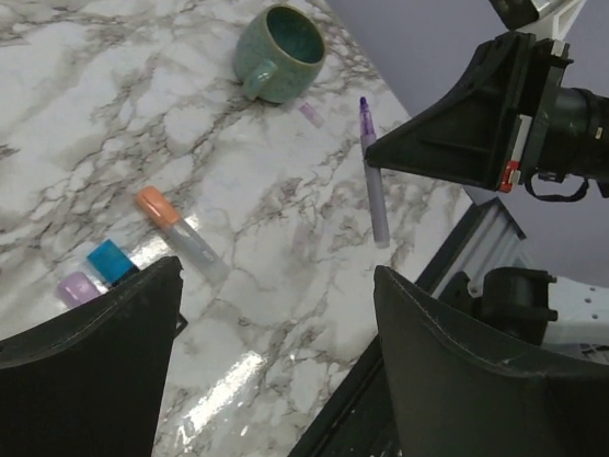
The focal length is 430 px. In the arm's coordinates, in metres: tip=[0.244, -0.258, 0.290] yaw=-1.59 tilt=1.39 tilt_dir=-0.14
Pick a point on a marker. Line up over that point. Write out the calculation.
Marker: pixel (186, 241)
Going straight down, the gripper lands at: (113, 374)
Error right in the picture ~ 0.043 m
Error up in the picture ~ 0.125 m
Picture right, in the arm's axes = (cos(yaw), sin(yaw)) = (cos(-1.59), sin(-1.59)) = (-0.019, -1.000)
Picture up, in the arm's axes = (-sin(yaw), cos(yaw)) = (1.000, -0.019)
Move = error right * picture right + error up * picture up = 0.043 * (-0.019, -1.000) + 0.125 * (1.000, -0.019) = (0.124, -0.045) m
New position = tip + move = (0.244, -0.258) + (0.124, -0.045) = (0.368, -0.303) m
Length of the move = sqrt(0.124**2 + (-0.045)**2) = 0.132 m
Already lined up (within 0.02 m)? 0.132 >= 0.02, so no
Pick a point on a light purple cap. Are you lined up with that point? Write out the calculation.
Light purple cap: pixel (77, 290)
Going straight down, the gripper lands at: (113, 374)
Error right in the picture ~ -0.043 m
Error up in the picture ~ 0.059 m
Picture right, in the arm's axes = (cos(yaw), sin(yaw)) = (cos(-1.59), sin(-1.59)) = (-0.019, -1.000)
Picture up, in the arm's axes = (-sin(yaw), cos(yaw)) = (1.000, -0.019)
Move = error right * picture right + error up * picture up = -0.043 * (-0.019, -1.000) + 0.059 * (1.000, -0.019) = (0.060, 0.042) m
New position = tip + move = (0.244, -0.258) + (0.060, 0.042) = (0.304, -0.216) m
Length of the move = sqrt(0.060**2 + 0.042**2) = 0.073 m
Lined up (within 0.02 m)? 0.073 >= 0.02, so no
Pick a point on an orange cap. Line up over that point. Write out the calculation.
Orange cap: pixel (150, 200)
Going straight down, the gripper lands at: (113, 374)
Error right in the picture ~ 0.002 m
Error up in the picture ~ 0.156 m
Picture right, in the arm's axes = (cos(yaw), sin(yaw)) = (cos(-1.59), sin(-1.59)) = (-0.019, -1.000)
Picture up, in the arm's axes = (-sin(yaw), cos(yaw)) = (1.000, -0.019)
Move = error right * picture right + error up * picture up = 0.002 * (-0.019, -1.000) + 0.156 * (1.000, -0.019) = (0.156, -0.005) m
New position = tip + move = (0.244, -0.258) + (0.156, -0.005) = (0.400, -0.263) m
Length of the move = sqrt(0.156**2 + (-0.005)**2) = 0.156 m
Already lined up (within 0.02 m)? 0.156 >= 0.02, so no
